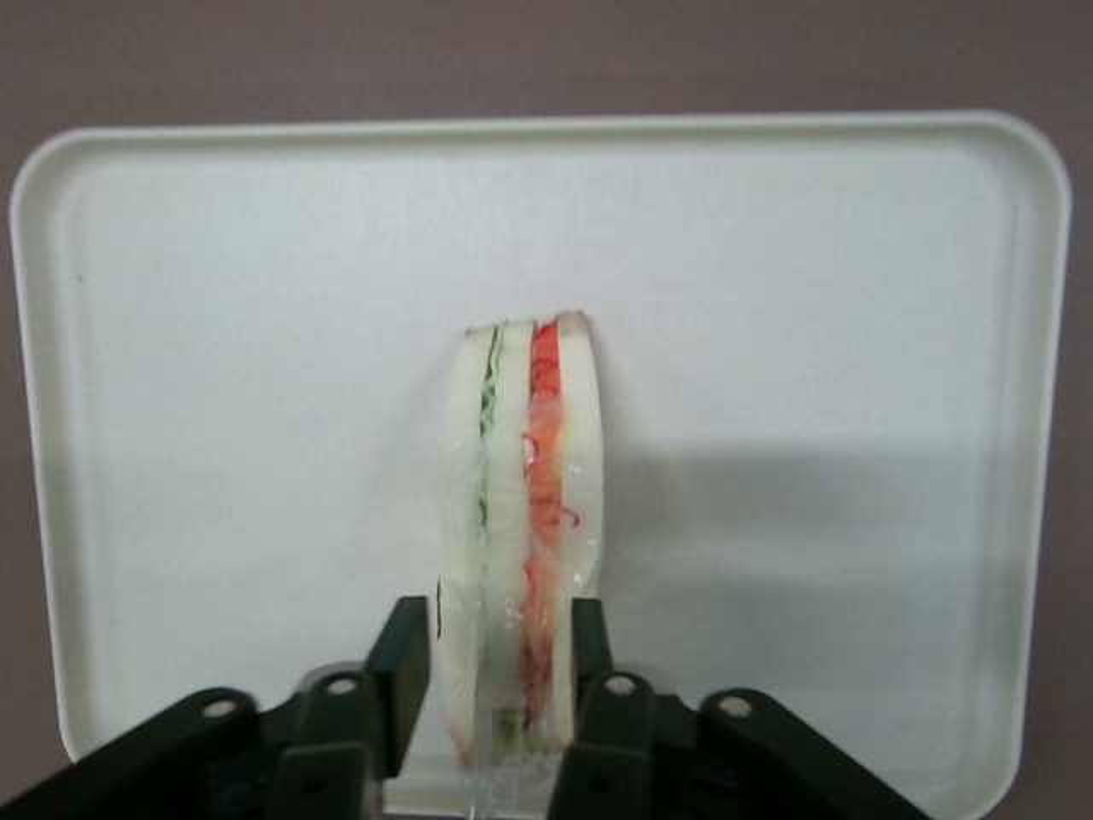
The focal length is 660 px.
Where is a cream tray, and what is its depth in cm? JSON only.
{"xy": [822, 306], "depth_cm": 24.3}
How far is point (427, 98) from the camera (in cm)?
24.2
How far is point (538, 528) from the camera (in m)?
0.179
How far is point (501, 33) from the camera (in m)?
0.238
